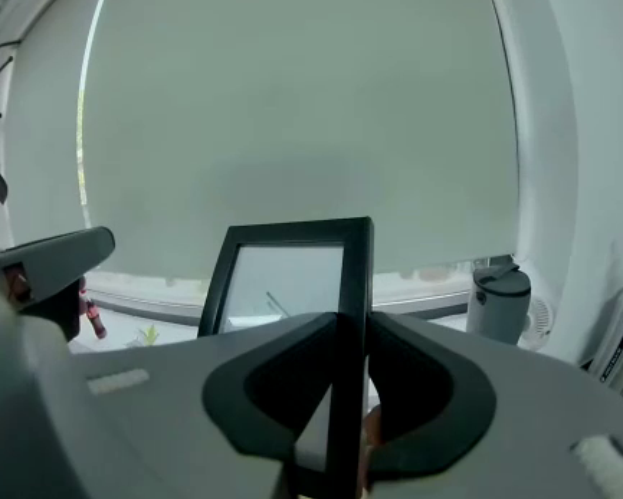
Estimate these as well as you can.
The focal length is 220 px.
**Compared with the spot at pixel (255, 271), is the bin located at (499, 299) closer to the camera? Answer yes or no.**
No

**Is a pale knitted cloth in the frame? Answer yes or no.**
No

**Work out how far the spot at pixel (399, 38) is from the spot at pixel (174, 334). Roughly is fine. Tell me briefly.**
I get 138 cm.

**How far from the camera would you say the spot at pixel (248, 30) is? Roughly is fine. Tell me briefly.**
45 cm.

